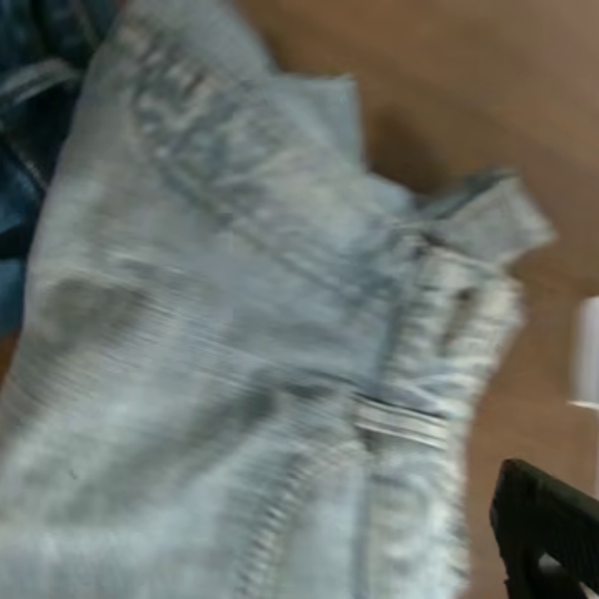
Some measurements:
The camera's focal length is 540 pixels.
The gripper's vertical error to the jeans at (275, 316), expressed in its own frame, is 2.2 cm down.
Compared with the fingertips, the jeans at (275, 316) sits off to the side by 1.5 cm to the right.
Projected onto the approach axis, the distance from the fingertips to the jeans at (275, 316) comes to 10.7 cm.
